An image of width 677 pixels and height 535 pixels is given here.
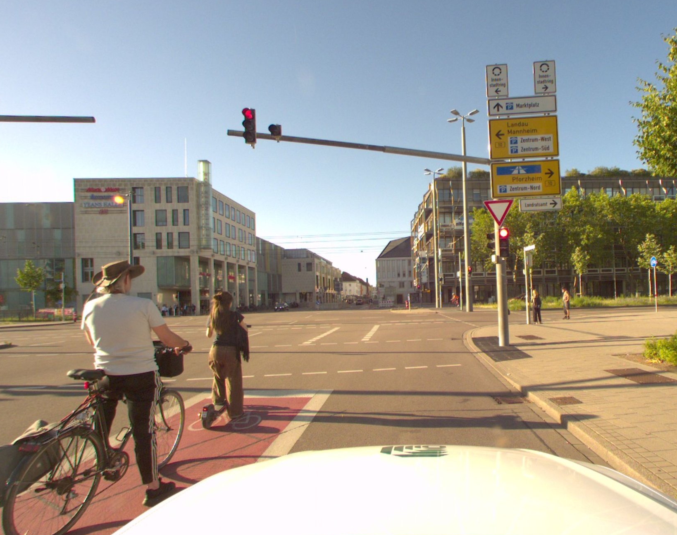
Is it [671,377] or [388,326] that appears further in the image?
[388,326]

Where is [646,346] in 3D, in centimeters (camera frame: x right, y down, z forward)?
(621, 155, 707)

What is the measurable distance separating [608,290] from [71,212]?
88359 mm

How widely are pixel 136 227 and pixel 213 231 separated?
35.9 ft

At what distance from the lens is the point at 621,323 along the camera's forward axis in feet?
47.0

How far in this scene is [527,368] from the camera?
715cm

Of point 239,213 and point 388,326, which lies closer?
point 388,326

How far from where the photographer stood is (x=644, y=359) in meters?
6.90

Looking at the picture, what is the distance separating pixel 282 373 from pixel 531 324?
12.6 m

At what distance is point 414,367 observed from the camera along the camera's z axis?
318 inches

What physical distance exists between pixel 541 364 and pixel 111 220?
236 feet

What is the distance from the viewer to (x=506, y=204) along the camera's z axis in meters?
10.7

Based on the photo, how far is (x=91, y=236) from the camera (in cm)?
6826

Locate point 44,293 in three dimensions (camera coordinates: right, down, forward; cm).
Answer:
(-4040, 396, 6464)

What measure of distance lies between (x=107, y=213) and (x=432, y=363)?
70.7 meters

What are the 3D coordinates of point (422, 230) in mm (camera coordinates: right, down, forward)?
(14679, -6121, 67657)

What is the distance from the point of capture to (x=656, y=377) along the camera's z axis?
5.38m

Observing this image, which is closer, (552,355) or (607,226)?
(552,355)

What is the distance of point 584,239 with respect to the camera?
50.9 m

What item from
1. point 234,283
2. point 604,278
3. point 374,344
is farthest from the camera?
point 234,283

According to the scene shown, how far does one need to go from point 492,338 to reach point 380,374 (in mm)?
6158

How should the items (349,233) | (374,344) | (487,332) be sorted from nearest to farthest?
(374,344) → (487,332) → (349,233)

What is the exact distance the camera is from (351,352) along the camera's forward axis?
34.4ft
